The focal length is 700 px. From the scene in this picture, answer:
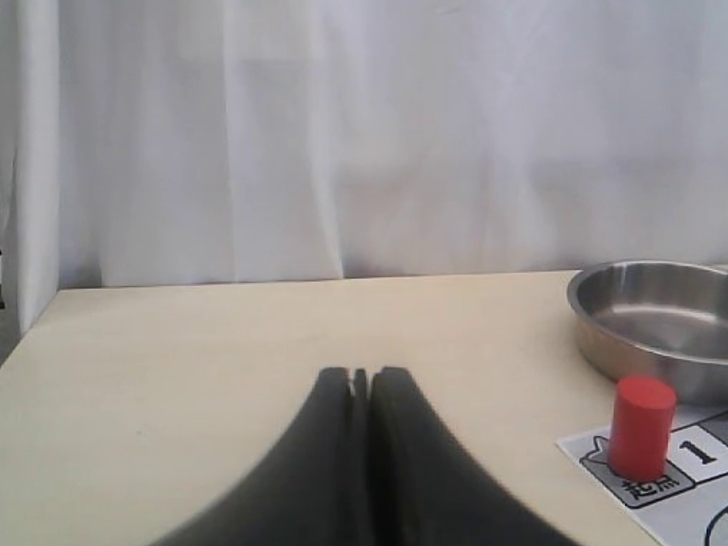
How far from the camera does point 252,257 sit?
0.707 metres

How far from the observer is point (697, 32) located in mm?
634

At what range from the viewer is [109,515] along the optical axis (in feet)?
1.397

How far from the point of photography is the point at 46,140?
0.628 m

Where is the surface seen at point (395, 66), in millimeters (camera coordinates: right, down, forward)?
(28, -187, 634)

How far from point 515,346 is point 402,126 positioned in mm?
230

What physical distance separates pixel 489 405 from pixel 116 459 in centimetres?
25.8

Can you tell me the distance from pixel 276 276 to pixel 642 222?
1.235 ft

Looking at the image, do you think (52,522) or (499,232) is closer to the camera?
(52,522)

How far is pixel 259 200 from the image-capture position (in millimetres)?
679

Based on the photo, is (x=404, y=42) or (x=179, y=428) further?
(x=404, y=42)

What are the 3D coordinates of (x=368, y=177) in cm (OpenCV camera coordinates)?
(0.4, -9.2, 67.9)

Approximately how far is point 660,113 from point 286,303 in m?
0.397

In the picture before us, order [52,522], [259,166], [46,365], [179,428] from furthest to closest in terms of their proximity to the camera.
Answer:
[259,166] → [46,365] → [179,428] → [52,522]

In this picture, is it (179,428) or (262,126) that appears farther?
(262,126)

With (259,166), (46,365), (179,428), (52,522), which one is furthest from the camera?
(259,166)

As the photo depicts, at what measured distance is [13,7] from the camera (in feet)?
1.915

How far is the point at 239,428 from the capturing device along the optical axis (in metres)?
0.495

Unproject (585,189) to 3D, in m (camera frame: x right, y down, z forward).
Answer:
(0.221, -0.083, 0.699)

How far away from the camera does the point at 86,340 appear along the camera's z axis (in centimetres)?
62.0

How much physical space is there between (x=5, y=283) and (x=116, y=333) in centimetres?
13.1

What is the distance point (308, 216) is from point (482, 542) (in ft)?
2.064

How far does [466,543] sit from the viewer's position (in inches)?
2.65
